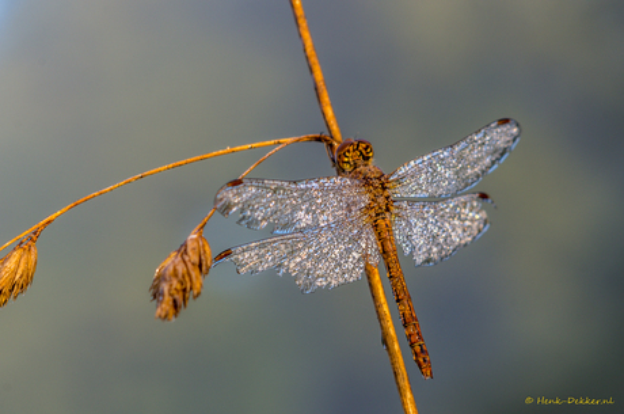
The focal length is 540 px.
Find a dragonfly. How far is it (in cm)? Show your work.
Location: (369, 216)
Endpoints: (215, 259), (516, 143)
Size in pixels = √((516 - 215)² + (259 - 143)²) = 323 px
Real size ≈ 6.1 cm
Depth = focal length × real size / size in pixels = 540 × 6.1 / 323 = 10.2 cm
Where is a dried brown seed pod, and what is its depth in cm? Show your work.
Location: (181, 276)
Endpoints: (158, 316), (202, 236)
Size in pixels = √((202 - 158)² + (316 - 236)²) = 91 px
Real size ≈ 1.3 cm
Depth = focal length × real size / size in pixels = 540 × 1.3 / 91 = 7.7 cm
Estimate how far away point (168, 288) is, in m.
0.077
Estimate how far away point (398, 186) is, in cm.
10.8
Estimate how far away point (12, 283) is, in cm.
9.0
